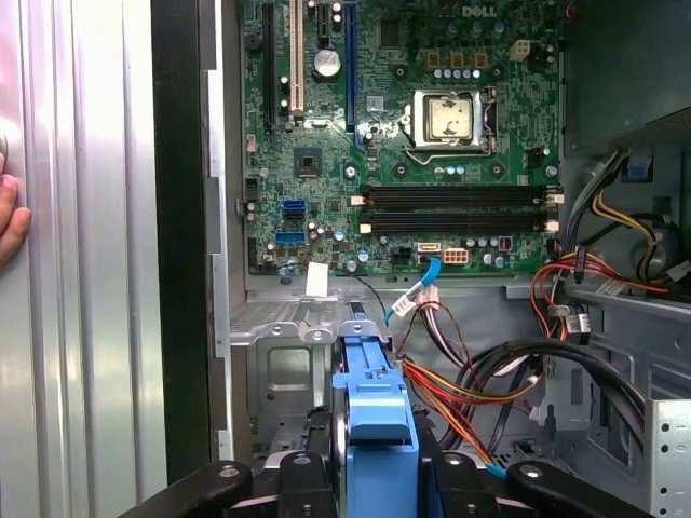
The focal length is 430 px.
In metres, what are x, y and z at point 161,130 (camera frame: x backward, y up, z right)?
(-0.171, 0.054, -0.074)

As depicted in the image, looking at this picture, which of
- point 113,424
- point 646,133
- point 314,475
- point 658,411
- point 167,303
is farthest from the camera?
point 113,424

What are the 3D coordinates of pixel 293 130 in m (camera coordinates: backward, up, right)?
(-0.328, 0.103, -0.040)

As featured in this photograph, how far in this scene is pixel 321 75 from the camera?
32.3cm

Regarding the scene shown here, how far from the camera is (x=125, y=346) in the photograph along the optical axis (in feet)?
1.145

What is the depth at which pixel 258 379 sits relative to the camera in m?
0.351

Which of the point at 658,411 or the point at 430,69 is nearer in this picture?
the point at 658,411

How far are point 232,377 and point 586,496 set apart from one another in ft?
0.459

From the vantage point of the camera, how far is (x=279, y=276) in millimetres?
336

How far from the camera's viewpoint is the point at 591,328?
11.77 inches

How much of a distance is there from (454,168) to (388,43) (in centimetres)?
10.9

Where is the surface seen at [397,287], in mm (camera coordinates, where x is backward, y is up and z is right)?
(-345, -19, 42)

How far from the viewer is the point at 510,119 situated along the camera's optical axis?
33.2 cm

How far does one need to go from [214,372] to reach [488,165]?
0.258 meters

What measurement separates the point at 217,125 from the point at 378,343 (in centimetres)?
11.6

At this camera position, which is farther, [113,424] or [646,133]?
[113,424]

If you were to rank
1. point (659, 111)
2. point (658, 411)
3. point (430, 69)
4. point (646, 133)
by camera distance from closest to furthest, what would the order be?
point (658, 411)
point (659, 111)
point (646, 133)
point (430, 69)

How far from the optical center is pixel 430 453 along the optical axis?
118 millimetres

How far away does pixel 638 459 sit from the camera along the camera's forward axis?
25.4cm

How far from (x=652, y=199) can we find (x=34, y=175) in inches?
19.84

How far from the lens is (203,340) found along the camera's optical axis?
6.96 inches

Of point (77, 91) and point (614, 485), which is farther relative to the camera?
point (77, 91)

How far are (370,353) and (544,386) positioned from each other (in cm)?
18.8
